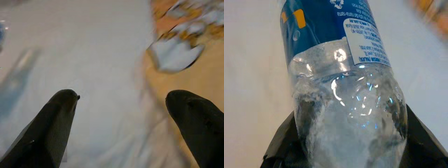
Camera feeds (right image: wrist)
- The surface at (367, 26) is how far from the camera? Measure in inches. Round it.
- 3 inches
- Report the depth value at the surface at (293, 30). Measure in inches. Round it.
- 3 inches
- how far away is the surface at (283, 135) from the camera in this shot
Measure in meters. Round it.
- 0.07 meters
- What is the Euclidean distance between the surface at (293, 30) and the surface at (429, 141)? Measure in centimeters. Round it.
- 9 centimeters
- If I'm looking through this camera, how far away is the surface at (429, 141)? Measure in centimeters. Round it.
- 6 centimeters
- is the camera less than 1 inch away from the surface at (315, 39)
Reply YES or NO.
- NO
